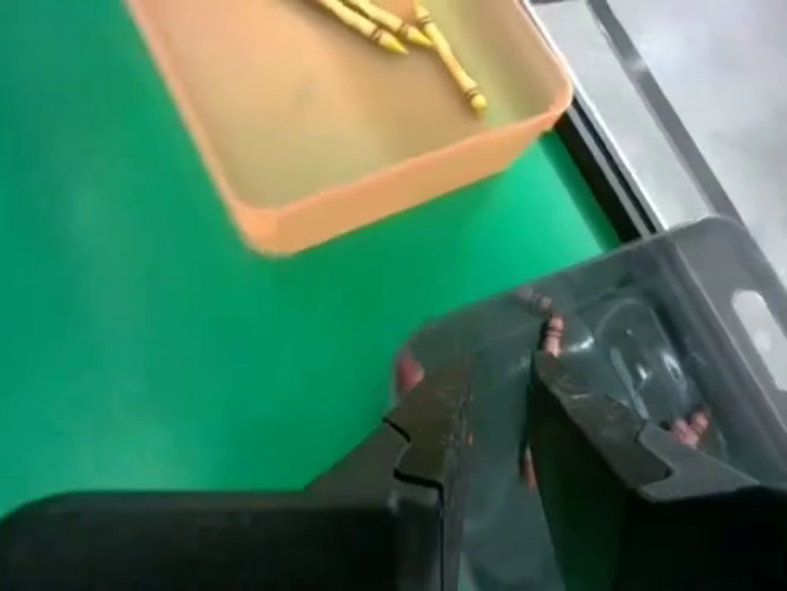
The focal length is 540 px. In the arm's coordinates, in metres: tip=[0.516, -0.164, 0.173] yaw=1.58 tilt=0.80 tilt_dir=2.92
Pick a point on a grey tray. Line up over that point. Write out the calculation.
Grey tray: at (723, 361)
Going straight down, the gripper lands at: (399, 464)
Error right in the picture ≈ 0.181 m
Error up in the picture ≈ 0.058 m
Picture right, in the arm's axes = (cos(yaw), sin(yaw)) = (cos(1.58), sin(1.58)) = (-0.009, 1.000)
Picture up, in the arm's axes = (-sin(yaw), cos(yaw)) = (-1.000, -0.009)
Move = error right · picture right + error up · picture up = 0.181 · (-0.009, 1.000) + 0.058 · (-1.000, -0.009) = (-0.060, 0.180) m
Goal = tip + move = (0.516, -0.164) + (-0.060, 0.180) = (0.456, 0.016) m
Length of the move = √((-0.060)² + 0.180²) = 0.190 m
Lined up before moving (within 0.02 m)? 0.190 ≥ 0.02, so no
